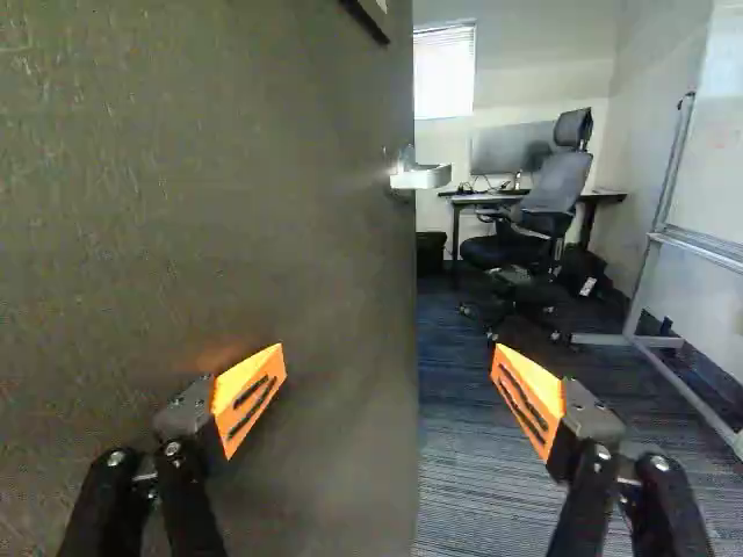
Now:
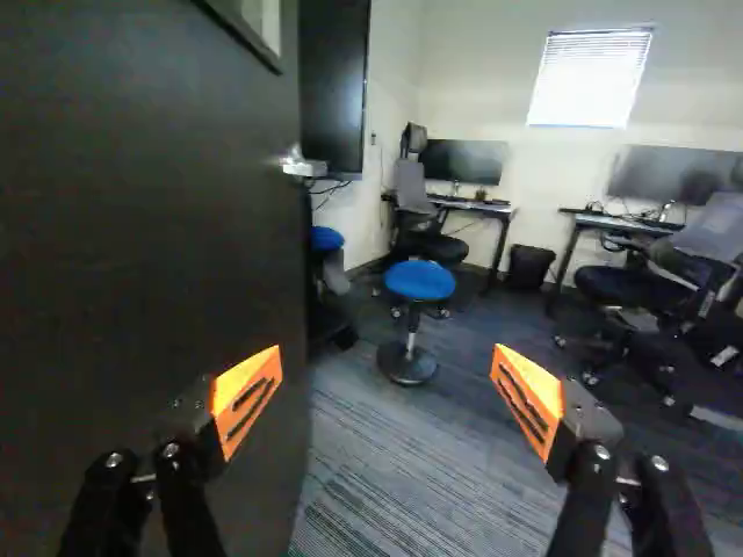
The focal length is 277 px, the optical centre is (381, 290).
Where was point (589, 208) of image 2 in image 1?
[461, 189]
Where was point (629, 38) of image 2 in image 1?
[459, 34]
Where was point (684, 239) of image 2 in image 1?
[532, 200]
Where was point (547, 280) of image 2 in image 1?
[445, 258]
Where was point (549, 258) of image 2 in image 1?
[442, 238]
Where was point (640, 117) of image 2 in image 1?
[481, 102]
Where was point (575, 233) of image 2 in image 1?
[456, 213]
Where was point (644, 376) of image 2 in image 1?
[533, 320]
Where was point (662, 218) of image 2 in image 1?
[517, 186]
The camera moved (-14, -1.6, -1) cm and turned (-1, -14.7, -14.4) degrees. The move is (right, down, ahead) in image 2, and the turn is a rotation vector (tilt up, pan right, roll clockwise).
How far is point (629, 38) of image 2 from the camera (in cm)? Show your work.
Same point in image 1: (459, 34)
Lens distortion: too large to triangulate
Estimated depth ≈ 192.9 cm
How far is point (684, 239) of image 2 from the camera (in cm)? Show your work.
Same point in image 1: (532, 200)
Lens distortion: too large to triangulate
Estimated depth ≈ 141.7 cm
